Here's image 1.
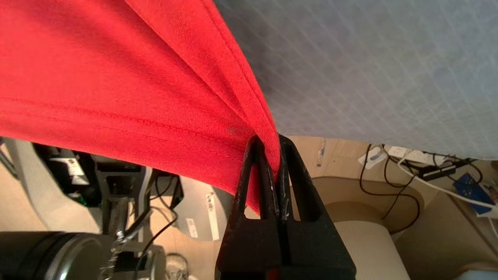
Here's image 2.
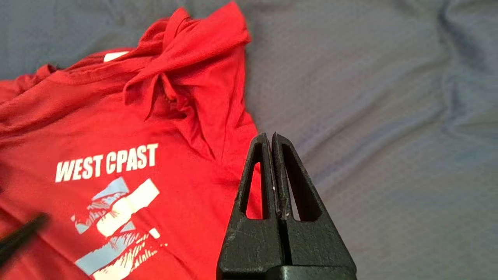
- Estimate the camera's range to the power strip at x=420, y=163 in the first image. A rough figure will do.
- 866 millimetres
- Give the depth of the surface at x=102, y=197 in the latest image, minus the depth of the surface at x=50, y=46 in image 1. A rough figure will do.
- 175 millimetres
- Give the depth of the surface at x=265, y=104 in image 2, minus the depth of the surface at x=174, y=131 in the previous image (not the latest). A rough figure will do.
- 138 millimetres
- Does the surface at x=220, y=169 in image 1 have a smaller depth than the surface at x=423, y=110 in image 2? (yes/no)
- Yes
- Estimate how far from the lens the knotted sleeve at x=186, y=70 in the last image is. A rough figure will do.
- 256 millimetres
